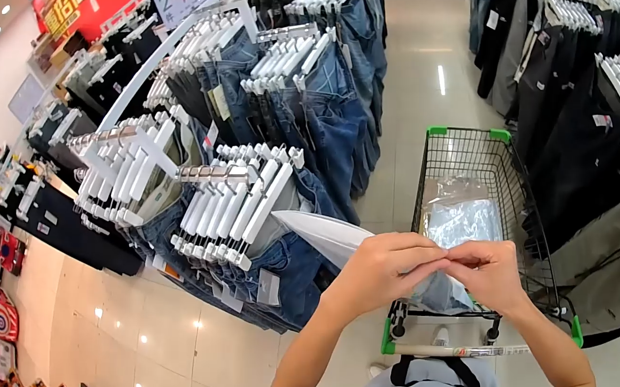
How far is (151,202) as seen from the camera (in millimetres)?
607

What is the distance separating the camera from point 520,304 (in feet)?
0.91

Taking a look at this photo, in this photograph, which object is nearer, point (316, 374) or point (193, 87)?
point (316, 374)

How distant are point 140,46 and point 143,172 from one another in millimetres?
2228

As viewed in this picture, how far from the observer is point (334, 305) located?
324 millimetres

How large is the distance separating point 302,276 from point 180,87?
0.77 metres

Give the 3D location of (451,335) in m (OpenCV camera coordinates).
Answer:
(0.705, 0.765, 1.280)

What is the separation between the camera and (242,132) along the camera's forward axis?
1.02m

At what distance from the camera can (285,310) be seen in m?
0.82

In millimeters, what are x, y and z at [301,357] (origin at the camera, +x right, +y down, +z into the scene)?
(-21, 225, 362)

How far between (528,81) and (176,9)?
156.4 cm

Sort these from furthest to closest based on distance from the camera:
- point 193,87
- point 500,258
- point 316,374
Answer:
1. point 193,87
2. point 316,374
3. point 500,258

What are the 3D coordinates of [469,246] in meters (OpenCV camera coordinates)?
(0.186, 0.066, 0.307)

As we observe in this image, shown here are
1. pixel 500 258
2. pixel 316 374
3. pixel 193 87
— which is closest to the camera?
pixel 500 258

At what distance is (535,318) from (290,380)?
0.35m

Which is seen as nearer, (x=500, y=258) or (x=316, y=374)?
(x=500, y=258)

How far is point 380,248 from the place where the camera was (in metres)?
0.30

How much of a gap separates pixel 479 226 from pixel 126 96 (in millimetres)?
1380

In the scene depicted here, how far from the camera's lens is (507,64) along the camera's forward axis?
1504 millimetres

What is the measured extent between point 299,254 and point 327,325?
0.50 meters

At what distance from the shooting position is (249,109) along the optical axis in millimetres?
963

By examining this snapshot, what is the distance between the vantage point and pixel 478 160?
1.16m
